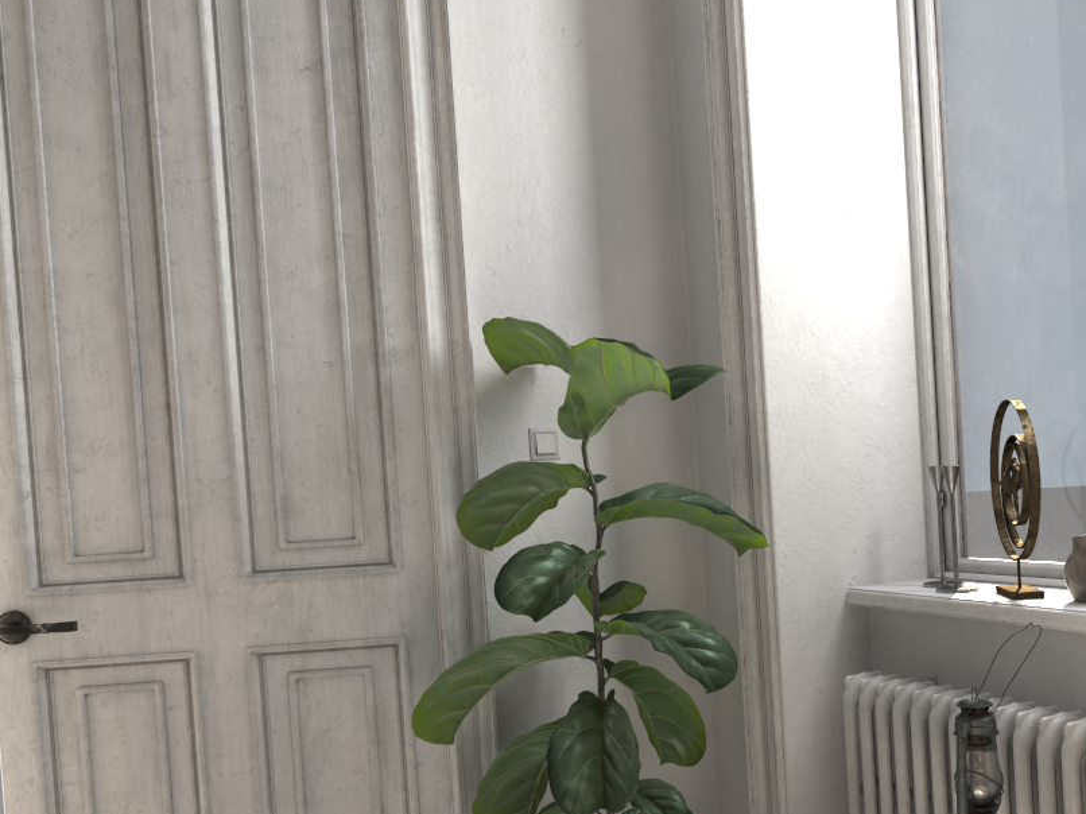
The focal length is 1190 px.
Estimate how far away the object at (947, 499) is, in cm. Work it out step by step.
Opposite edges: (945, 464), (955, 592)
True size: about 29.5 cm
Apparent size = sqrt((955 - 945)^2 + (592 - 464)^2) = 128 px
Depth = focal length * true size / apparent size = 1190 * 29.5 / 128 = 274.3 cm
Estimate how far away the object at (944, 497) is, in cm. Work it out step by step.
Opposite edges: (945, 465), (945, 591)
True size: about 30.3 cm
Apparent size = 591 - 465 = 126 px
Depth = focal length * true size / apparent size = 1190 * 30.3 / 126 = 286.2 cm
